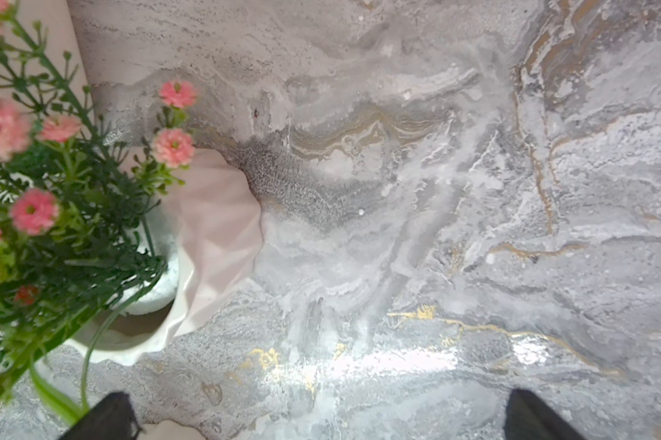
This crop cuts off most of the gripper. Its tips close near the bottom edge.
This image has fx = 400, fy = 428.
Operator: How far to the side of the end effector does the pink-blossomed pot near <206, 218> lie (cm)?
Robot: Around 4.8 centimetres left.
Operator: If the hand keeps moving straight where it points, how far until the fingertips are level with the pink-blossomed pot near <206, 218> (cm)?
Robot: 9.0 centimetres along the approach axis.
